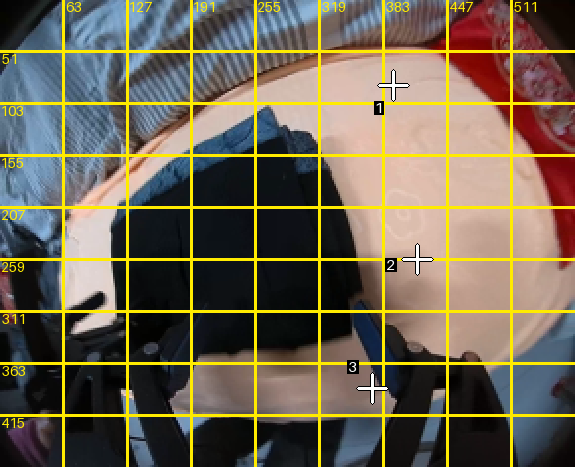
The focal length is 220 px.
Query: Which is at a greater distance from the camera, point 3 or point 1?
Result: point 1
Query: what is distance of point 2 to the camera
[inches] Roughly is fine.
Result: 7
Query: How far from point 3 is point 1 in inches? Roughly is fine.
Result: 14
